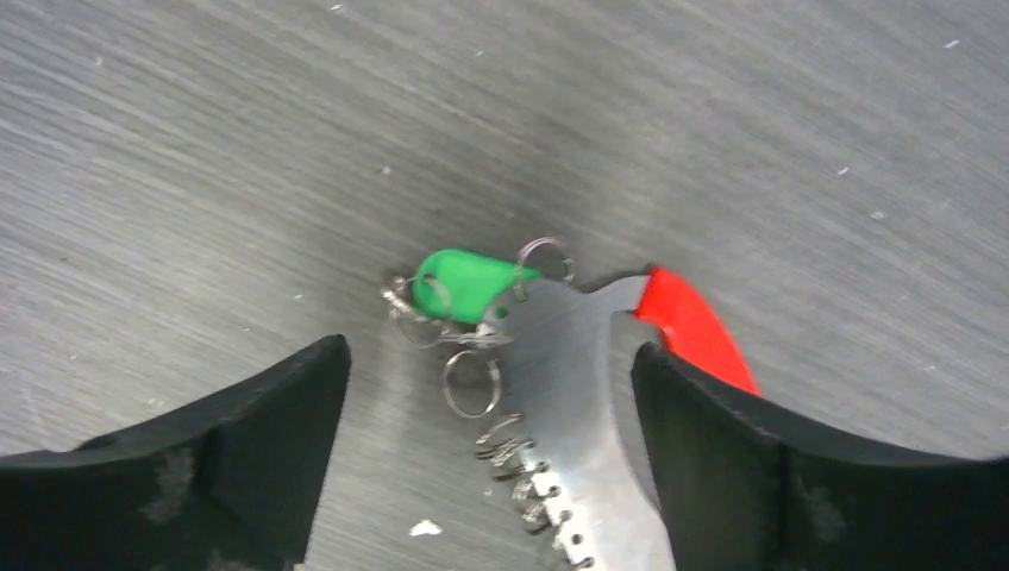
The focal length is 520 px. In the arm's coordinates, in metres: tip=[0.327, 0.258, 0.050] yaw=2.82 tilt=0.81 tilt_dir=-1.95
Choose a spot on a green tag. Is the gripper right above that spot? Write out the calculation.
Green tag: at (474, 276)
Going straight down, the gripper lands at: (483, 338)
Gap right in the image ≈ -0.003 m
Gap up in the image ≈ 0.022 m
Image right, in the arm's axes = (cos(yaw), sin(yaw)) = (cos(2.82), sin(2.82)) = (-0.949, 0.316)
Image up, in the arm's axes = (-sin(yaw), cos(yaw)) = (-0.316, -0.949)
Move = gap right · image right + gap up · image up = -0.003 · (-0.949, 0.316) + 0.022 · (-0.316, -0.949) = (-0.004, -0.022) m
Target = tip + move = (0.327, 0.258) + (-0.004, -0.022) = (0.323, 0.236) m
Distance to move = √((-0.004)² + (-0.022)²) = 0.022 m
Lined up (within 0.02 m)? 0.022 ≥ 0.02, so no
